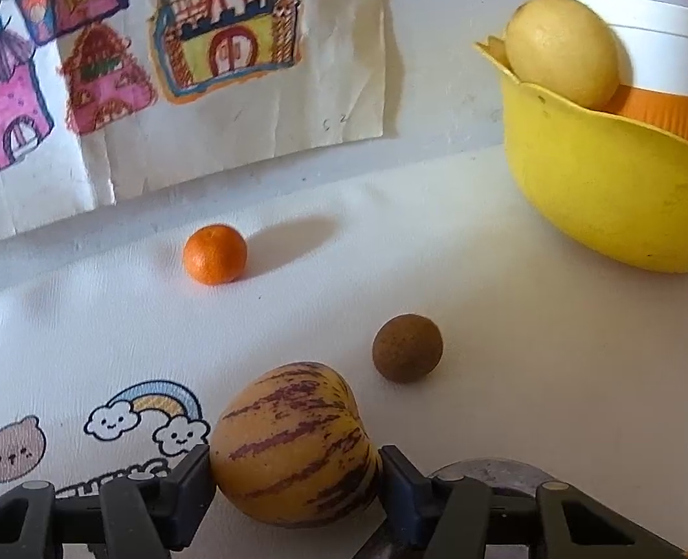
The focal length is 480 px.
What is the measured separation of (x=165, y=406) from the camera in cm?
18.9

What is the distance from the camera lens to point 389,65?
29.0cm

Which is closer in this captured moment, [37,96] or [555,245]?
[37,96]

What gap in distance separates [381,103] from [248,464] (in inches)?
9.96

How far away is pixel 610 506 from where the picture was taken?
149 millimetres

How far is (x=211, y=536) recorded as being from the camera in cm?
14.7

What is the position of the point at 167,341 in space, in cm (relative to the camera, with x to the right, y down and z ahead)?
(-8.3, 2.8, 21.7)

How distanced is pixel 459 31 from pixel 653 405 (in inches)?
10.02

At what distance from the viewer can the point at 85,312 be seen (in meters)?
0.232

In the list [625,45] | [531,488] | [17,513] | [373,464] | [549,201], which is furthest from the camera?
[549,201]

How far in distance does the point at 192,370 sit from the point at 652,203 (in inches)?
9.03

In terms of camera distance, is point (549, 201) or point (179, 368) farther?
point (549, 201)

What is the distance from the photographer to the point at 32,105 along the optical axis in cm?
20.2

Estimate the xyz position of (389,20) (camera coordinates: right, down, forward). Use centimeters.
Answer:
(3.2, -16.3, 27.2)

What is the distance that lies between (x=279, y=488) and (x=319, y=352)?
0.331ft

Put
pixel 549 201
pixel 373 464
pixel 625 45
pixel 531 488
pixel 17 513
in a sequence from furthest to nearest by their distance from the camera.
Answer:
pixel 549 201 > pixel 625 45 > pixel 531 488 > pixel 373 464 > pixel 17 513

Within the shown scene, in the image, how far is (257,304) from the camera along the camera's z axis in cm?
23.4

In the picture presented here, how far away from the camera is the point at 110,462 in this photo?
0.549 feet

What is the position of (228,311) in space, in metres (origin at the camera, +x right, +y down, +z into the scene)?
(-0.056, 0.015, 0.231)

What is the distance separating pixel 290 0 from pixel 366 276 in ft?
0.521

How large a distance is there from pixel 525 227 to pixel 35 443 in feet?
0.933

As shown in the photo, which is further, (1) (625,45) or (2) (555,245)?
(2) (555,245)

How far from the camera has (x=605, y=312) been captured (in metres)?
0.225
